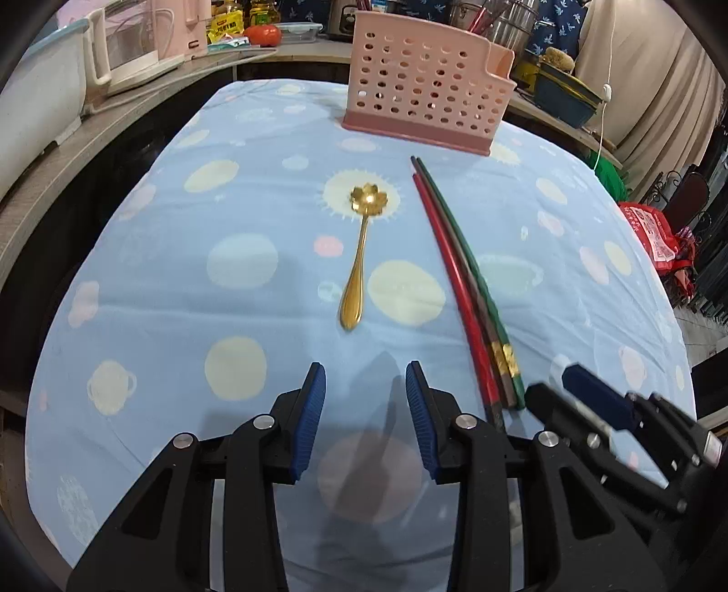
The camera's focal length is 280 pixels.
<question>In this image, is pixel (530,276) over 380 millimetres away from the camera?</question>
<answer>no</answer>
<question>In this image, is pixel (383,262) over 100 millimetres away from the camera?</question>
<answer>yes</answer>
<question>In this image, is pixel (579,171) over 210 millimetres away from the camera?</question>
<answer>yes</answer>
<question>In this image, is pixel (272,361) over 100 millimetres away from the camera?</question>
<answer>yes</answer>
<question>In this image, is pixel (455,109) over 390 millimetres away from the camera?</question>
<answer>no</answer>
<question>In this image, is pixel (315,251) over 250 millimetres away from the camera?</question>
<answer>no</answer>
